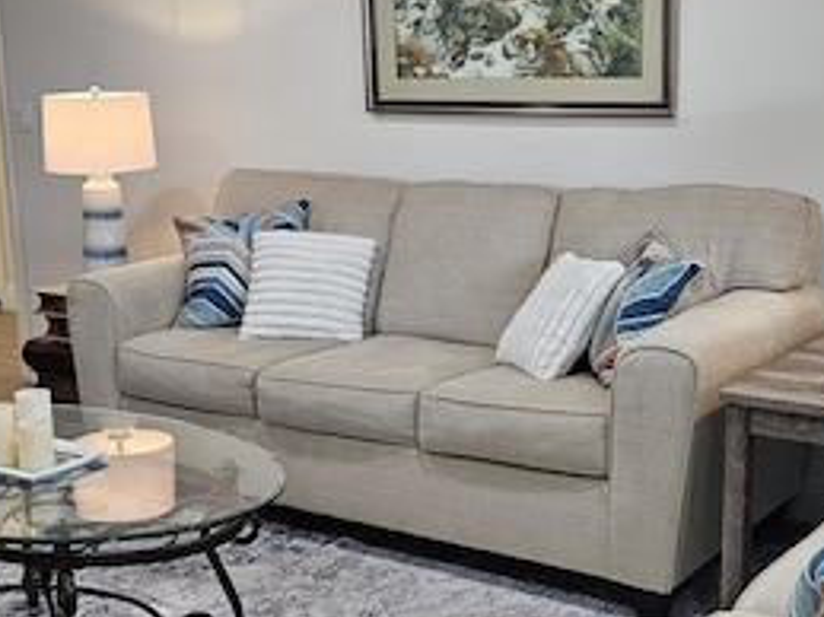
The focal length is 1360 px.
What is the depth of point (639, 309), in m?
3.340
